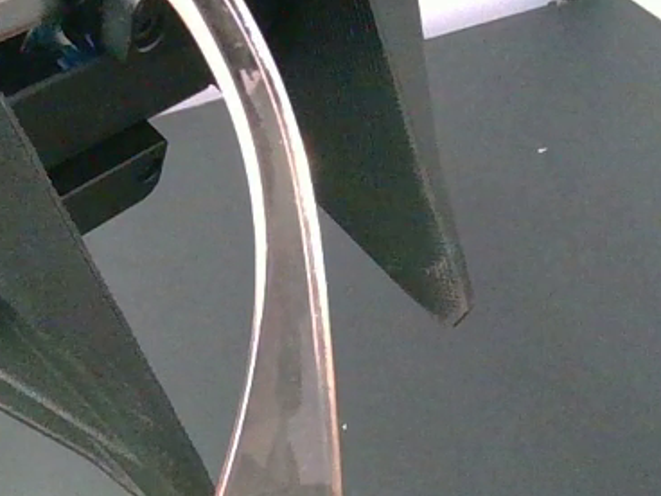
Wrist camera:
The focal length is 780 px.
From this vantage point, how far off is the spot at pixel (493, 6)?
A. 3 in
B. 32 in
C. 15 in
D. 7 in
B. 32 in
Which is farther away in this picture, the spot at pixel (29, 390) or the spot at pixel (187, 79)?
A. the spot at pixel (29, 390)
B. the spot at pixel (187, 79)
B. the spot at pixel (187, 79)
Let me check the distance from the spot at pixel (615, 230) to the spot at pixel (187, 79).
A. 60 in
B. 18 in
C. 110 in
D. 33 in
B. 18 in
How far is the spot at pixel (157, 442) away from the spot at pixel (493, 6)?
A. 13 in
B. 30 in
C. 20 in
B. 30 in
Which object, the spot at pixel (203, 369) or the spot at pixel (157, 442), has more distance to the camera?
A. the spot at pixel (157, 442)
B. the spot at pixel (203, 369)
B. the spot at pixel (203, 369)
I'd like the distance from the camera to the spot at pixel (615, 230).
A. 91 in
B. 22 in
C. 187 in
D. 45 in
B. 22 in
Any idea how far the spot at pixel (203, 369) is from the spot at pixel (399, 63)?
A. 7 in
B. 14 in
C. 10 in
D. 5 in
B. 14 in
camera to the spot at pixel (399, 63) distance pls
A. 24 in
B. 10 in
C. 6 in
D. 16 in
C. 6 in
